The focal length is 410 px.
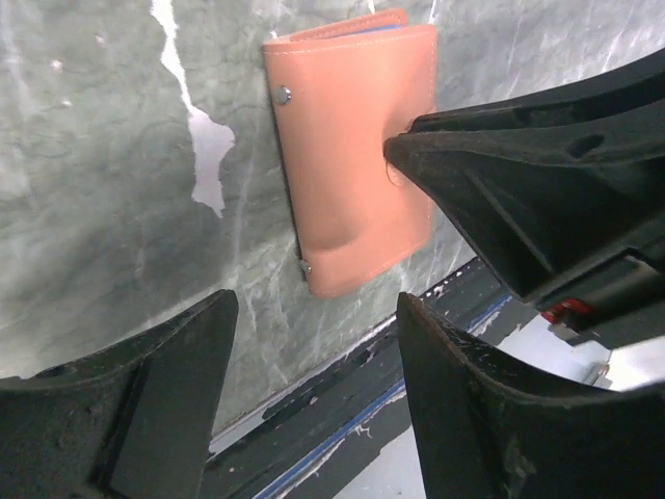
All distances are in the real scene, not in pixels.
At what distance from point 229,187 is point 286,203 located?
2.7cm

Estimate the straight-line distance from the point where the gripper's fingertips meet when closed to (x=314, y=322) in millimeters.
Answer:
62

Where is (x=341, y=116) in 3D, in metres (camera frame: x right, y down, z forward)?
(0.004, -0.049, 0.149)

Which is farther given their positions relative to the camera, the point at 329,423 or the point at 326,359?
the point at 329,423

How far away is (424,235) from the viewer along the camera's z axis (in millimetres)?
213

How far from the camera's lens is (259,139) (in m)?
0.152

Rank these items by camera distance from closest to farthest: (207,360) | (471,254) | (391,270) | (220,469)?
(207,360) → (220,469) → (391,270) → (471,254)

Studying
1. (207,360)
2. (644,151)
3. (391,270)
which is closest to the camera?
(644,151)

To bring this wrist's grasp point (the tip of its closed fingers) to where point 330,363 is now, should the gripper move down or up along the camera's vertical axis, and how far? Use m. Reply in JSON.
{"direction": "down", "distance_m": 0.043}

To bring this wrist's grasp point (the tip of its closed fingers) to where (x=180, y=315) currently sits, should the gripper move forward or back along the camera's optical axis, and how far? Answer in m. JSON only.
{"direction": "back", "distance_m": 0.036}

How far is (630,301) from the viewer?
4.54 inches

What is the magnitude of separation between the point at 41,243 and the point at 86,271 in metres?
0.016

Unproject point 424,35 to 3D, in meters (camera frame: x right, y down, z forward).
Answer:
(0.038, -0.088, 0.165)

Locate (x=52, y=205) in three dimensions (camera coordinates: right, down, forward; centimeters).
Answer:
(-8.1, -1.4, 11.8)

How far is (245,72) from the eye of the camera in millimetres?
139

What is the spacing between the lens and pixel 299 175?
15.6 cm

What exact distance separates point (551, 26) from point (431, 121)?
156 millimetres

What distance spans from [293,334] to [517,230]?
114mm

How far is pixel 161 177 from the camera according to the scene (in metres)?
0.134

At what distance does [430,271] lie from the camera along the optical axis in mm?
261

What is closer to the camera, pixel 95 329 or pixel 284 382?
pixel 95 329

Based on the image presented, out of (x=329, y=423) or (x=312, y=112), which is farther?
(x=329, y=423)

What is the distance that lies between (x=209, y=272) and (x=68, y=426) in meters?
0.108

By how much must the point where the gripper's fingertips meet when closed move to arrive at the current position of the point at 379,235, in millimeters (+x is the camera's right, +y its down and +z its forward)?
(21, -26, 36)

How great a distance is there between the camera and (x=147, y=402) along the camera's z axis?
0.076 m

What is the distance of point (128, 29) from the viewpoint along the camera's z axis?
0.114 m

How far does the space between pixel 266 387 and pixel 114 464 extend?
5.53 inches
